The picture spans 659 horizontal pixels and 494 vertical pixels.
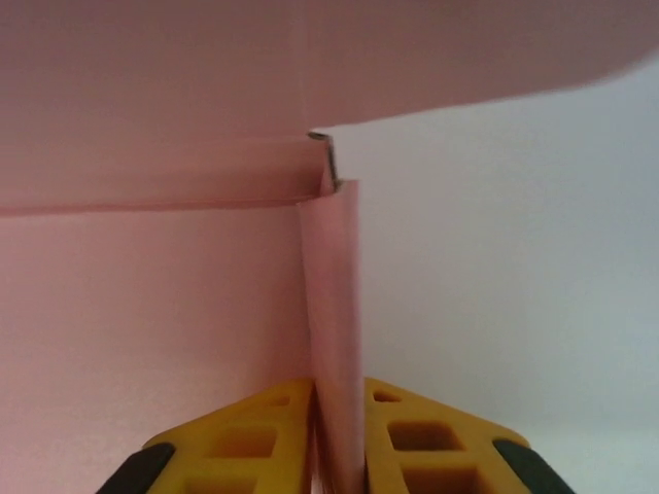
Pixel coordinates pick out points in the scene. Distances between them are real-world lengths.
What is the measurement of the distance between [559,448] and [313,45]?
115 mm

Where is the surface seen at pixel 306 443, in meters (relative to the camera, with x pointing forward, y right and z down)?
(0.066, -0.004, 0.032)

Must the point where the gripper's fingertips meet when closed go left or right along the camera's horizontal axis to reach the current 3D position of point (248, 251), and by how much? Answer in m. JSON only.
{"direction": "left", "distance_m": 0.020}

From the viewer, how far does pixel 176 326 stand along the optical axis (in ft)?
0.310

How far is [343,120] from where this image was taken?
9.1 cm

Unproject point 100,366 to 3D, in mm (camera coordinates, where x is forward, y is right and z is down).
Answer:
(90, -52, 27)

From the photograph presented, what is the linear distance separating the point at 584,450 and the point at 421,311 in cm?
5.7

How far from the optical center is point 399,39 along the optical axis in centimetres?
9.0

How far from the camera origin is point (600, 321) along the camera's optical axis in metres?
0.099

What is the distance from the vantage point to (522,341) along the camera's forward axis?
9.8 centimetres

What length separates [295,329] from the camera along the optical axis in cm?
9.5

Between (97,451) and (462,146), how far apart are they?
109 millimetres

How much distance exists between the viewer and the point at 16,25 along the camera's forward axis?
0.087 m

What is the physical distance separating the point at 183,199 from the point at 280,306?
34 mm

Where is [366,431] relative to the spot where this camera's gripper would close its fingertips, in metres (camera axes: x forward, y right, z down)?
(-0.025, 0.005, -0.004)

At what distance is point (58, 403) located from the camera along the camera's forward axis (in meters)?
0.088

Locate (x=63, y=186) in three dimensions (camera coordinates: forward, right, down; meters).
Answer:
(0.092, -0.062, -0.014)

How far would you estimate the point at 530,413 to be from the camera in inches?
3.92

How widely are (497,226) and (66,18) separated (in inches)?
4.27

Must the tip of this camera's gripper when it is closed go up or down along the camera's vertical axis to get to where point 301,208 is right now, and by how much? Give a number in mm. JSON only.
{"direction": "up", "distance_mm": 44}

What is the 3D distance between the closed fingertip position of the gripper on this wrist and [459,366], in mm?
31

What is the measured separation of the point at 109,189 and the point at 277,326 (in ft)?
0.165
